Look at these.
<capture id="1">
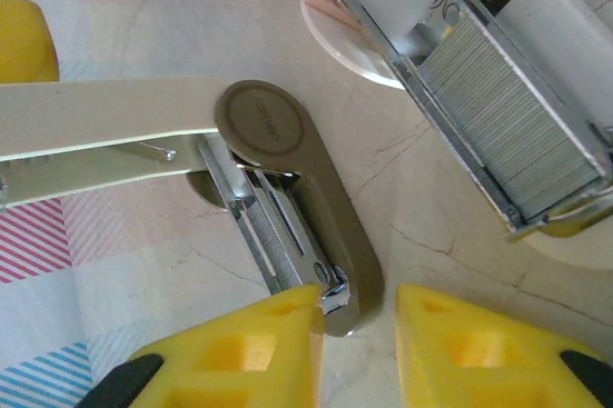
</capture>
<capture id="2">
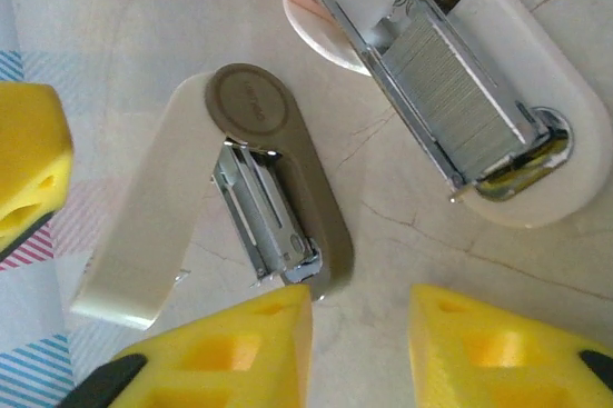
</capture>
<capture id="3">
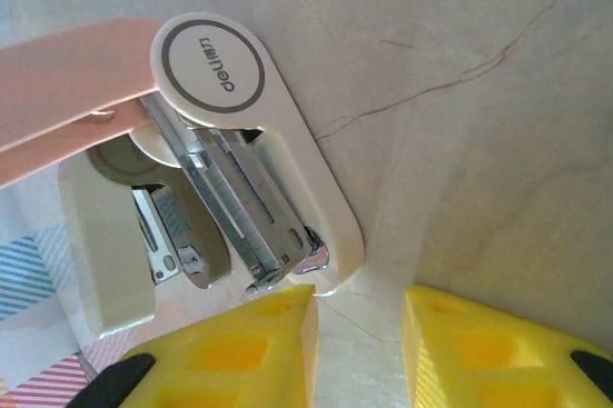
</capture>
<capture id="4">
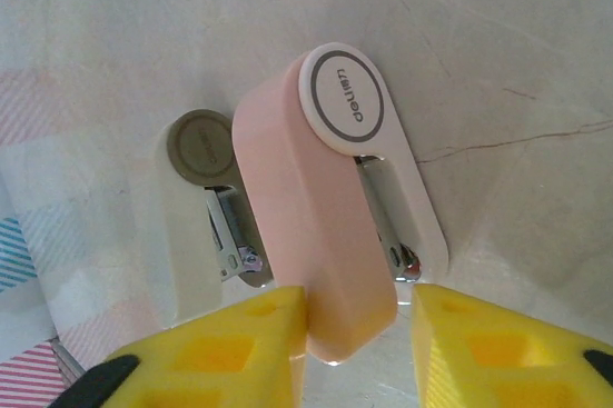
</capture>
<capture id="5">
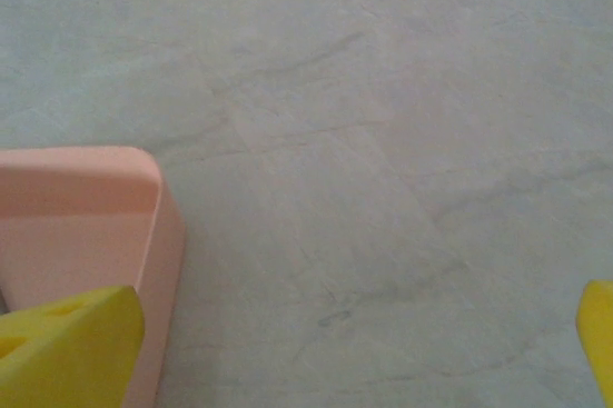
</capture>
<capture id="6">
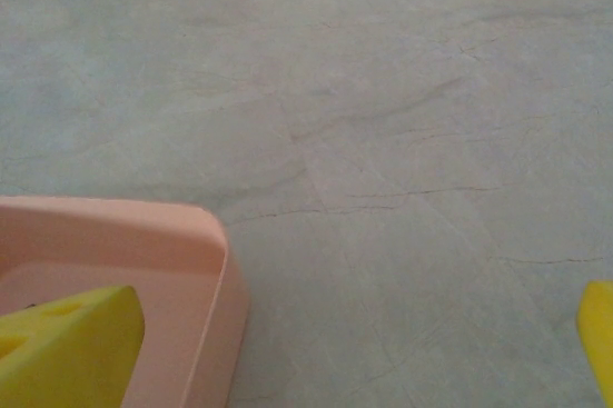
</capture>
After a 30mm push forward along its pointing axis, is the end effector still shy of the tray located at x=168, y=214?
yes
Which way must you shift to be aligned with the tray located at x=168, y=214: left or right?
Left.
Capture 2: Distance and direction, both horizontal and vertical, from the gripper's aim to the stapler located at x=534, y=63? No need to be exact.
Roughly 27mm right and 54mm up.
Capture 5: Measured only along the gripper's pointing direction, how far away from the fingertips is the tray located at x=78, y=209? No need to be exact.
The tray located at x=78, y=209: 94mm.
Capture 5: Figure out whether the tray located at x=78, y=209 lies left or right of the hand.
Left for the tray located at x=78, y=209.
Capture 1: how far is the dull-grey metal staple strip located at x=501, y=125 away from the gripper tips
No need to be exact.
About 54mm straight-line.
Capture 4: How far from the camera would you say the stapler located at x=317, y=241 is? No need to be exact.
It's about 89mm away.
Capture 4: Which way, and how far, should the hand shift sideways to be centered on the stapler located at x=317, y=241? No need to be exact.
Estimate: 8mm left.
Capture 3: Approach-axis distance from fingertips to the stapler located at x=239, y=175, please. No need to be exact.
Estimated 10mm.
